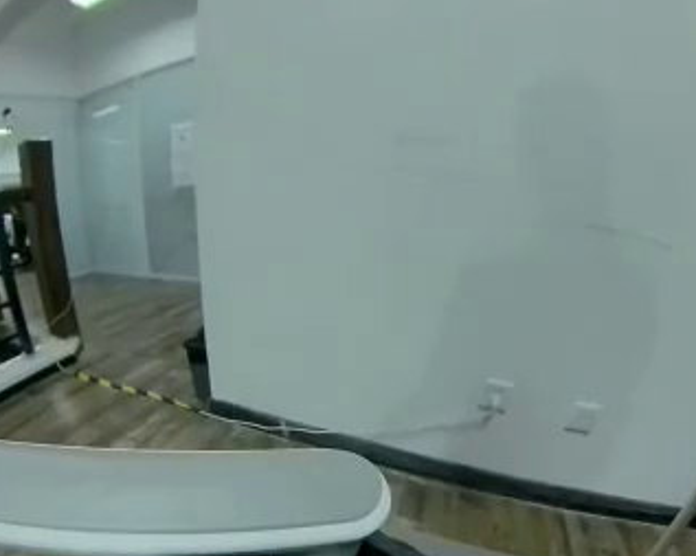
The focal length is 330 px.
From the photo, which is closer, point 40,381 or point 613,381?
point 613,381

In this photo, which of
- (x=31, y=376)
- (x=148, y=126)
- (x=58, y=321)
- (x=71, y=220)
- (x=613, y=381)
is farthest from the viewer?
(x=71, y=220)

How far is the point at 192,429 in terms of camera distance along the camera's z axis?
114.4 centimetres

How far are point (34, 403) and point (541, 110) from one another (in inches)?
88.54

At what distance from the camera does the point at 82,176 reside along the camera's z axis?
3.522 meters

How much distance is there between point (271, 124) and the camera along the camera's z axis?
94.7 cm

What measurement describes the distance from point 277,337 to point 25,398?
1434 millimetres

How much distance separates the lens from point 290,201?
3.209ft

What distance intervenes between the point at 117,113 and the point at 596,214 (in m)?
4.330

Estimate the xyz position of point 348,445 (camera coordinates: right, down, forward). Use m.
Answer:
(0.010, 0.590, 1.081)

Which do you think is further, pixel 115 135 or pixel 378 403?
pixel 115 135

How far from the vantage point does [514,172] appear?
808 millimetres

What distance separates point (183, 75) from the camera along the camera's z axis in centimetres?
293.7

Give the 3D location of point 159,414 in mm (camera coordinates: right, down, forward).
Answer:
(-818, 560, 1202)

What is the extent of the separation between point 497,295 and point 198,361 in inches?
45.03

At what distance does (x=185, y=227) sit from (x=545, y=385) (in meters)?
3.391

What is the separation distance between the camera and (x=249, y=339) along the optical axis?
1.112m

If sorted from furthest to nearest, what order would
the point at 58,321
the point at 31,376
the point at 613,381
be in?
the point at 58,321 > the point at 31,376 > the point at 613,381

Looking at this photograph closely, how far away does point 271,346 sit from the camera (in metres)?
1.094

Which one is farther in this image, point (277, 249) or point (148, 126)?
point (148, 126)

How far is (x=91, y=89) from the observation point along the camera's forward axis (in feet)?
10.402

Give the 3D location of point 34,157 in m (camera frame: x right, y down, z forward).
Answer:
(-1.551, -0.734, 1.301)

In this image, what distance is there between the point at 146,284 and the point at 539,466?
3.696 meters
